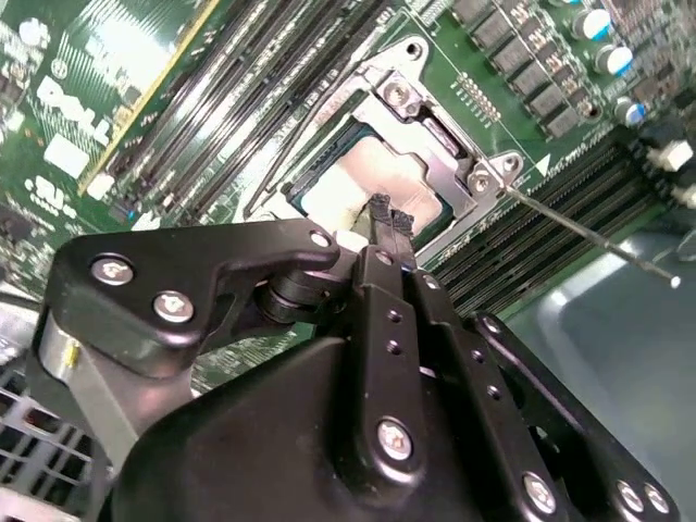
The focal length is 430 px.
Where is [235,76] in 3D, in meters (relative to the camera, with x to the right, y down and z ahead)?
(-0.037, -0.061, 0.144)

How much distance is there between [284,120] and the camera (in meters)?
0.153

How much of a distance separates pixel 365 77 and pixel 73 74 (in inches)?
3.95

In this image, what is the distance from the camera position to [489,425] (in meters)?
0.073

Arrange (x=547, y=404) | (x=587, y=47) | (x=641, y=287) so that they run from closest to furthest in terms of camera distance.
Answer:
(x=547, y=404) → (x=587, y=47) → (x=641, y=287)

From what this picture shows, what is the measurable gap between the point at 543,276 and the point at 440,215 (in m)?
0.058

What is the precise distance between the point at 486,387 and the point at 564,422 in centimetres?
2.5

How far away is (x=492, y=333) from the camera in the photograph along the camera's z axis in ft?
0.371

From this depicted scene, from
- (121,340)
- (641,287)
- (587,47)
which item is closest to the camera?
(121,340)

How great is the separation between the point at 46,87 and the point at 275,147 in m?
0.081

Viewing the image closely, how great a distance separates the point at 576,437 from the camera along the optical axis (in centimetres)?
9.0

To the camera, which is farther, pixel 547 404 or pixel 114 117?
pixel 114 117

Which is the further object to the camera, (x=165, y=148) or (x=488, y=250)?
(x=488, y=250)

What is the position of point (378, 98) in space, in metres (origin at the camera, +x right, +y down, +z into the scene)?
(0.011, -0.055, 0.147)

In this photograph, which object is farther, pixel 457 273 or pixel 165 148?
pixel 457 273

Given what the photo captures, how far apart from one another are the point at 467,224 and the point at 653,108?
76 mm

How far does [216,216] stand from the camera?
175 mm

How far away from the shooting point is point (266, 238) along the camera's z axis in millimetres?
101

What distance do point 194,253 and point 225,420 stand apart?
0.036 m

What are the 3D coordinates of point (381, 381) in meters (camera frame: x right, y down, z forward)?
(0.006, 0.020, 0.072)

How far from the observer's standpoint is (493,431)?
72 millimetres

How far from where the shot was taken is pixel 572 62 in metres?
0.144

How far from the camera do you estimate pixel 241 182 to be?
0.542 ft
